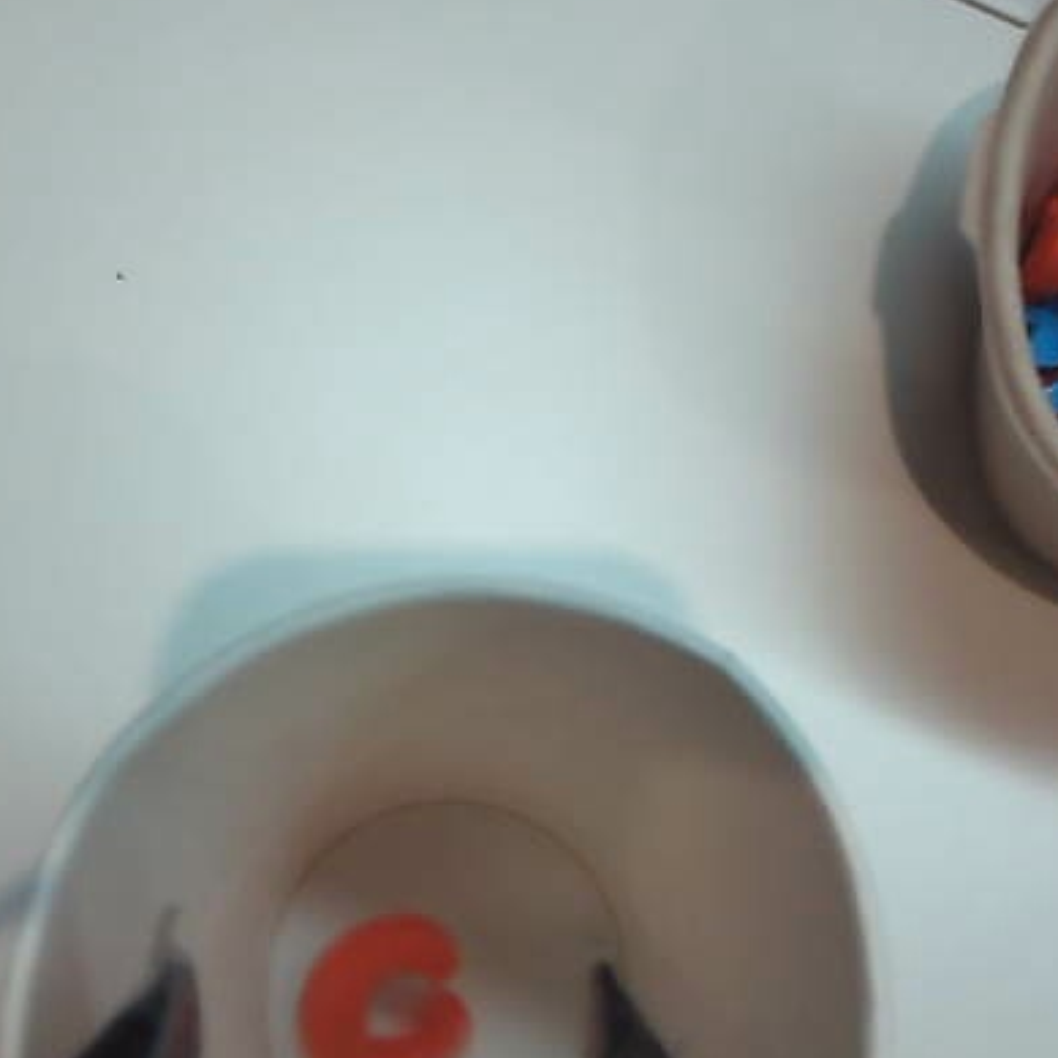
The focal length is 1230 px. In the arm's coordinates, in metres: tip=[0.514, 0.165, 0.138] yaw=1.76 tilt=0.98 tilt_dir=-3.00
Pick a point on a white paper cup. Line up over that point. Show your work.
White paper cup: at (760, 800)
Spot straight below the gripper: (403, 1015)
Error right in the image: about 0.034 m
Error up in the image: about 0.017 m
Image right, in the arm's axes = (cos(yaw), sin(yaw)) = (cos(1.76), sin(1.76)) = (-0.188, 0.982)
Image up, in the arm's axes = (-sin(yaw), cos(yaw)) = (-0.982, -0.188)
Move = error right * image right + error up * image up = 0.034 * (-0.188, 0.982) + 0.017 * (-0.982, -0.188) = (-0.023, 0.030) m
Target = tip + move = (0.514, 0.165) + (-0.023, 0.030) = (0.491, 0.195) m
Length of the move = sqrt((-0.023)^2 + 0.030^2) = 0.038 m
Lined up to begin with (within 0.02 m)? 0.038 >= 0.02, so no
